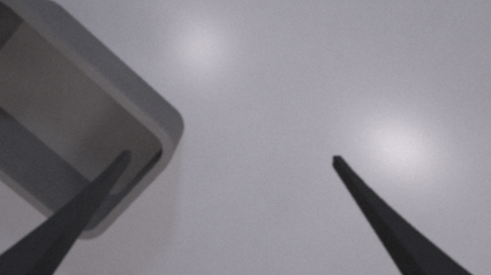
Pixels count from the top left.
Prompt: Before approaching the tray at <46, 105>, how far must I move horizontally and vertically to be lined up?
Response: left by 12.4 centimeters and up by 0.3 centimeters

Prompt: I need to center on the spot at <355, 106>. Shift left or right?
Response: right

Prompt: What lateral offset separates the spot at <184, 159> from the gripper's fingertips?
Response: left by 3.2 centimeters

Prompt: Estimate how far the spot at <462, 229> sits to the left or right of the gripper tips.
Response: right by 16.5 centimeters

Prompt: Along the tool's pointing axis, how far past the tip is the spot at <184, 159>?
Response: 7.7 centimeters

Prompt: The tray: still ahead of the fingertips after they advance 10 centimeters in the direction they face? Return a boolean.
Response: false

